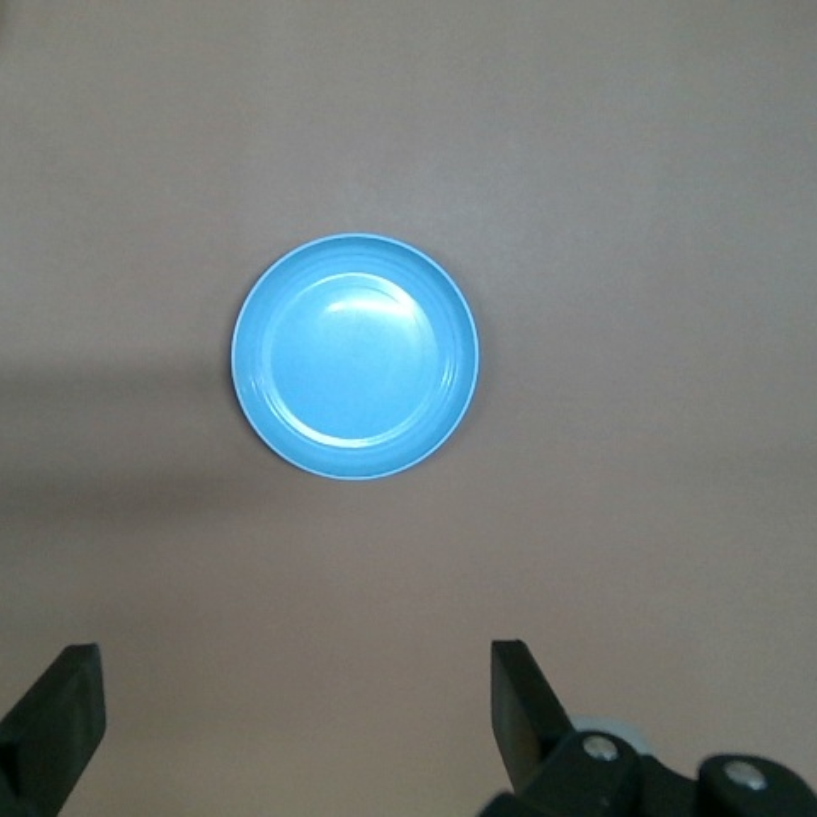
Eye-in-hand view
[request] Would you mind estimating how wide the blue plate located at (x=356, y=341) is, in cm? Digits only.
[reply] 19.7
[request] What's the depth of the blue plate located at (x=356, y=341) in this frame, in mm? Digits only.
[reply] 544
